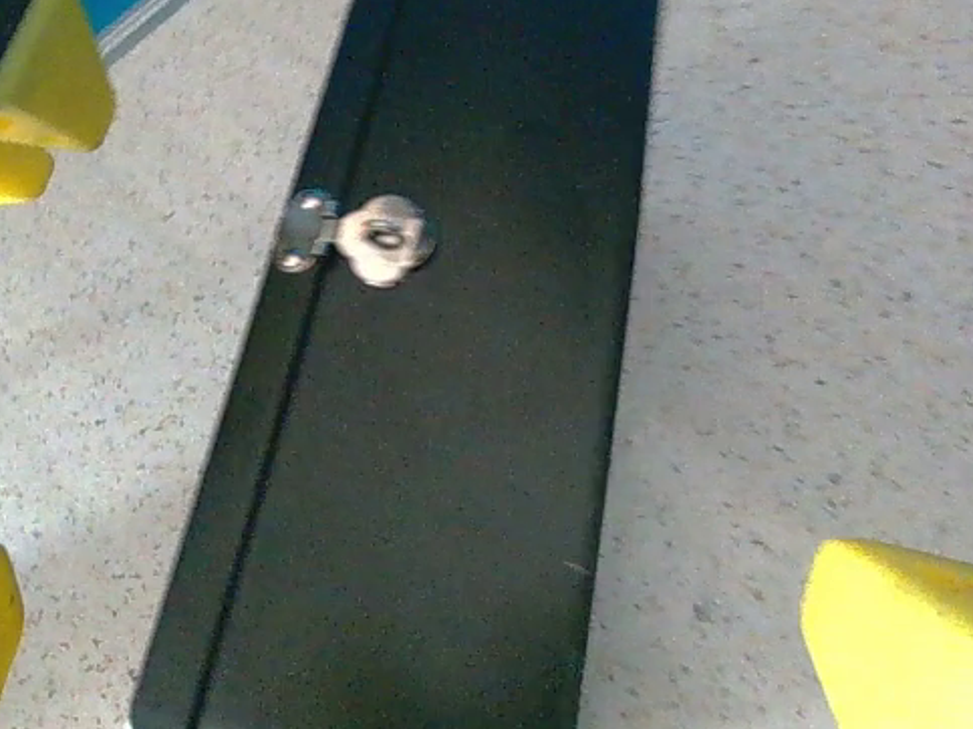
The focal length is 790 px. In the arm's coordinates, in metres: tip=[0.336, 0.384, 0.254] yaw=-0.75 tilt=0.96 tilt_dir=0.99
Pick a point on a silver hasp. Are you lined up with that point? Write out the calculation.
Silver hasp: pixel (365, 234)
Spot straight below the gripper: (487, 627)
Gap right in the image ≈ -0.023 m
Gap up in the image ≈ 0.086 m
Image right, in the arm's axes = (cos(yaw), sin(yaw)) = (cos(-0.75), sin(-0.75)) = (0.732, -0.682)
Image up, in the arm's axes = (-sin(yaw), cos(yaw)) = (0.682, 0.732)
Move = gap right × image right + gap up × image up = -0.023 × (0.732, -0.682) + 0.086 × (0.682, 0.732) = (0.042, 0.079) m
Goal = tip + move = (0.336, 0.384) + (0.042, 0.079) = (0.378, 0.463) m
Distance to move = √(0.042² + 0.079²) = 0.089 m
Lined up (within 0.02 m)? 0.089 ≥ 0.02, so no
